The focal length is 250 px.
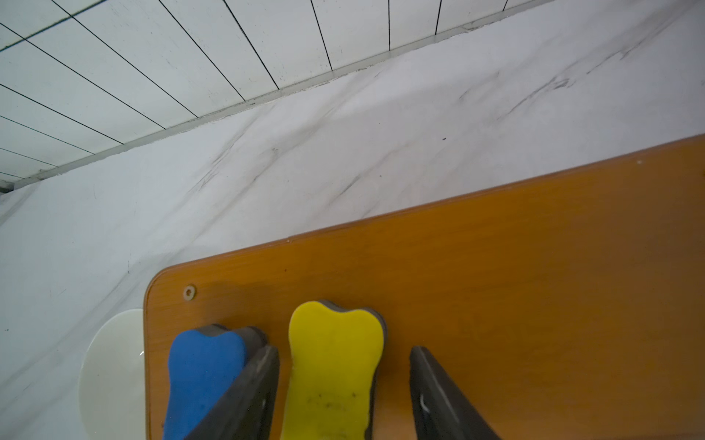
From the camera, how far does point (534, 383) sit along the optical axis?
0.097 metres

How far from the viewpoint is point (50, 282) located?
352 mm

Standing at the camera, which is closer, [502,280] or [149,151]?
[502,280]

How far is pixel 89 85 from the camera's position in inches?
11.39

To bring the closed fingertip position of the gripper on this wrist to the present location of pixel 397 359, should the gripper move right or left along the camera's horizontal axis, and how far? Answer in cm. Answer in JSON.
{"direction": "right", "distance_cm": 2.3}

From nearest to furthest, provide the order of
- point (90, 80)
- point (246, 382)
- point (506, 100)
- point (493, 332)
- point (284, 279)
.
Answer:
point (246, 382)
point (493, 332)
point (284, 279)
point (506, 100)
point (90, 80)

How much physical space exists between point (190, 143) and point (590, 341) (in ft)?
1.388

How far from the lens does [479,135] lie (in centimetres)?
26.2

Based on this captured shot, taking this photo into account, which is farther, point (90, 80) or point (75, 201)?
point (75, 201)

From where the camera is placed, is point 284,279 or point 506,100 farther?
point 506,100

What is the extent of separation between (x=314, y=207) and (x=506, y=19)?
300 millimetres

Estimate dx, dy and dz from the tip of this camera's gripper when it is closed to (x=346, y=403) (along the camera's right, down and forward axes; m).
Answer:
(0.000, 0.005, -0.015)

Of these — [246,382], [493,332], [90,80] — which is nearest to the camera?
[246,382]

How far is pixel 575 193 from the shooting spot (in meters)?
0.105

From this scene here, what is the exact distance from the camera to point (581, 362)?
0.095 meters

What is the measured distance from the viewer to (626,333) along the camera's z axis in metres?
0.094

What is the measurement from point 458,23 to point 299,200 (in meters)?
0.278

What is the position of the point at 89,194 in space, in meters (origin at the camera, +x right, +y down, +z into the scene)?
(-0.379, -0.036, 0.368)

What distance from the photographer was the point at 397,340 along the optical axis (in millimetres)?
110

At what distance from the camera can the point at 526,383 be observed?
0.319ft

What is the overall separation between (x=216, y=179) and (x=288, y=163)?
102 mm

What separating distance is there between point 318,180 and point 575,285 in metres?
0.240

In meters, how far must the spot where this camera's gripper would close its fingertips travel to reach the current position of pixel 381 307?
0.028

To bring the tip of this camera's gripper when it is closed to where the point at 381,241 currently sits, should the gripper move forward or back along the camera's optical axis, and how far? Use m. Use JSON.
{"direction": "forward", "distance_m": 0.023}

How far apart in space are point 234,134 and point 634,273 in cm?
37.3

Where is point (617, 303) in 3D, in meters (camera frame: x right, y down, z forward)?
(0.107, 0.030, 0.096)

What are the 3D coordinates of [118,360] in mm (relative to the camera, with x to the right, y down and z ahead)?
(-232, 135, 255)
